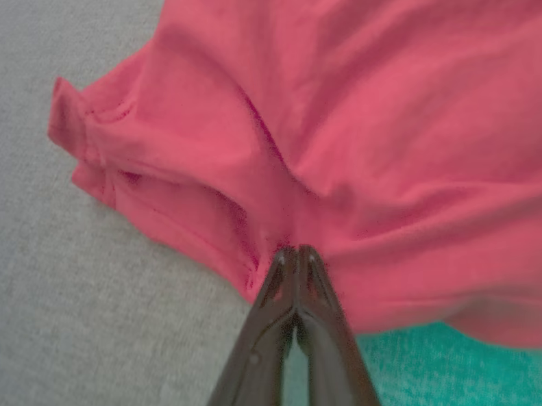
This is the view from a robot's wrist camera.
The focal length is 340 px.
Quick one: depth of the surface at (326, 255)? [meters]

0.092m

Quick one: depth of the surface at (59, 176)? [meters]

0.153m

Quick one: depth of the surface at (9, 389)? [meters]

0.120m

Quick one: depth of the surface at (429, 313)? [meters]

0.078m

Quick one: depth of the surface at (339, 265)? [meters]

0.091m

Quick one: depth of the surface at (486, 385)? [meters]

0.075m

